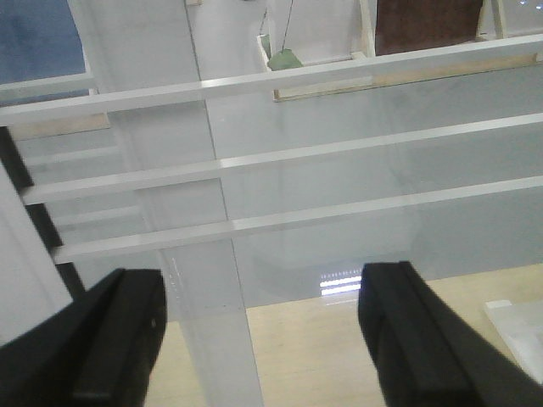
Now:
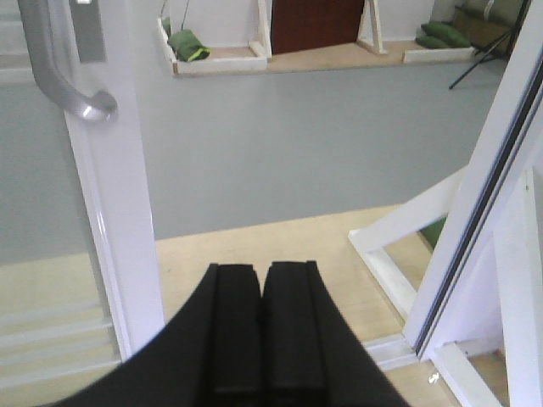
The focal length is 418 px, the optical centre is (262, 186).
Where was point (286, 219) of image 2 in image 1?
hidden
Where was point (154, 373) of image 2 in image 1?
on the gripper
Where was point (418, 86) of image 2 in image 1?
out of view
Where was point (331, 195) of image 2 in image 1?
[457, 246]
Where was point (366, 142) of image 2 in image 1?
[496, 172]
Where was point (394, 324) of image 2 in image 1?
out of view
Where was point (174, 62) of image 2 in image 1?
[275, 87]
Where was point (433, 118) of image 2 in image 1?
out of view
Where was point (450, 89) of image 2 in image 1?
out of view
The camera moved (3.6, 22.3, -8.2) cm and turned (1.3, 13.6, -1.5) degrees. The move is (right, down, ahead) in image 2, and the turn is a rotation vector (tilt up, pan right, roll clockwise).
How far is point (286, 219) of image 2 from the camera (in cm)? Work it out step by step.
Match in image 1: hidden, so can't triangulate
Depth by eye ≈ 152.3 cm
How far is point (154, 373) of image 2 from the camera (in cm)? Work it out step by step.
Match in image 1: it moves with the camera, so can't triangulate
Depth by eye ≈ 7.5 cm
